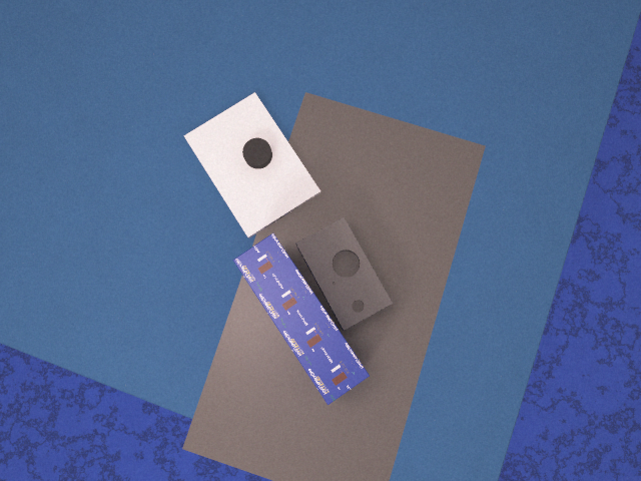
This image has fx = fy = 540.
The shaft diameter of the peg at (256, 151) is 43 millimetres.
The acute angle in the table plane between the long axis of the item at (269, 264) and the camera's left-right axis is 56°.
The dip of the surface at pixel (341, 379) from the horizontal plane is 0°.
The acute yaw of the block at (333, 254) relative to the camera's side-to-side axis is 61°.
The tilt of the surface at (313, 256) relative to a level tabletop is 0°.
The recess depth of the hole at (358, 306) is 7 millimetres.
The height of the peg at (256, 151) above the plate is 18 millimetres.
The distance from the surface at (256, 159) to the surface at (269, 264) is 195 millimetres.
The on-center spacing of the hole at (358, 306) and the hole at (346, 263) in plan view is 60 millimetres.
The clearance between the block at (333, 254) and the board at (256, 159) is 53 millimetres.
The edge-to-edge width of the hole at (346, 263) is 38 millimetres.
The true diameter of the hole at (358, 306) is 17 millimetres.
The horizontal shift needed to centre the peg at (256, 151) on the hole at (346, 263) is 214 millimetres.
